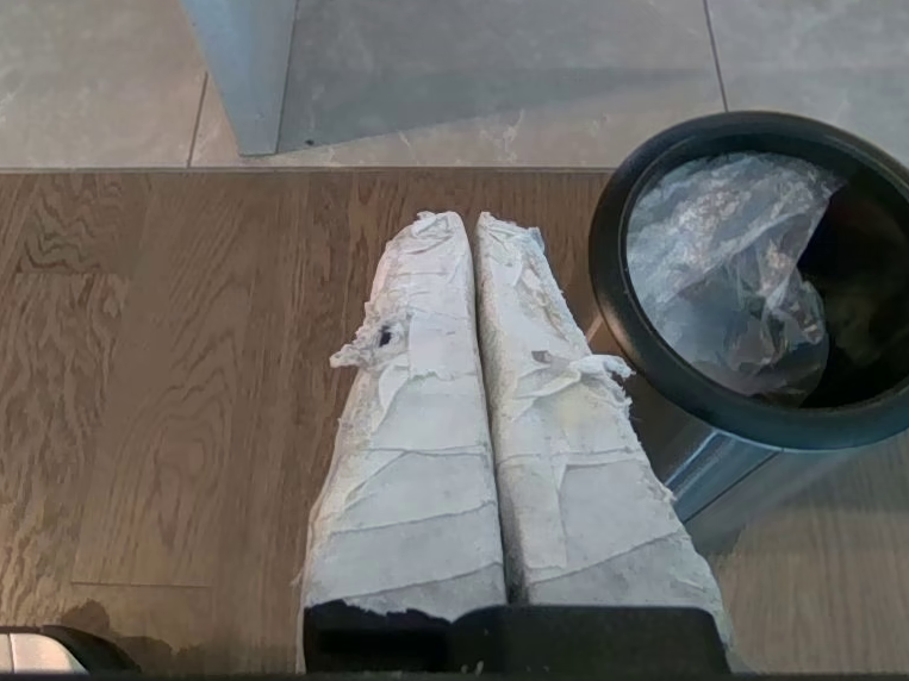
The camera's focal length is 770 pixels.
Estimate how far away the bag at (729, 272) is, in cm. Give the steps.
Physical size ≈ 10.5 cm
Edge pixels: (625, 261), (804, 280)
Apparent size = √((804 - 625)² + (280 - 261)²) = 180 px
Depth = focal length × physical size / apparent size = 770 × 10.5 / 180 = 44.9 cm
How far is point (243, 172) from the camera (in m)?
0.883
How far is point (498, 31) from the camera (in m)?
0.966
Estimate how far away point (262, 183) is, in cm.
87.5
